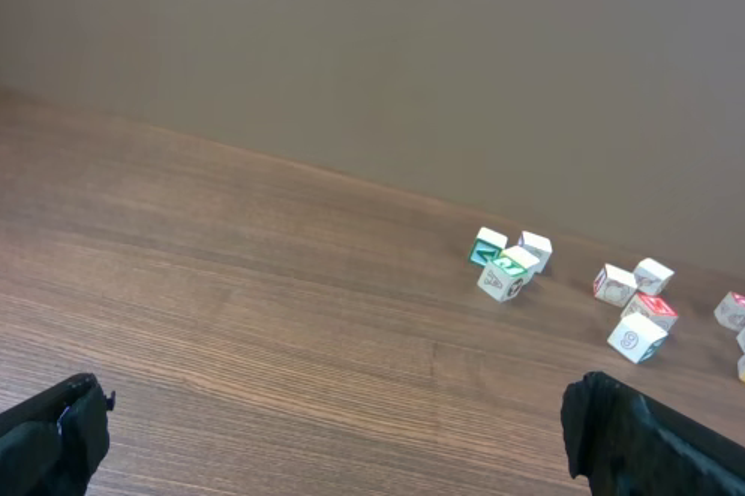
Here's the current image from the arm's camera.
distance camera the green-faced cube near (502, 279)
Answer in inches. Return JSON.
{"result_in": 17.8}
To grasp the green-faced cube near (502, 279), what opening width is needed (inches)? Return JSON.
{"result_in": 1.5}
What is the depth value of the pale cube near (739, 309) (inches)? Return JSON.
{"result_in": 20.1}
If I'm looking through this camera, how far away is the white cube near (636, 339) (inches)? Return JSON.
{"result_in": 16.5}
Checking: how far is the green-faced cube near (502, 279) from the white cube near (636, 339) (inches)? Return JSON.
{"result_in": 4.8}
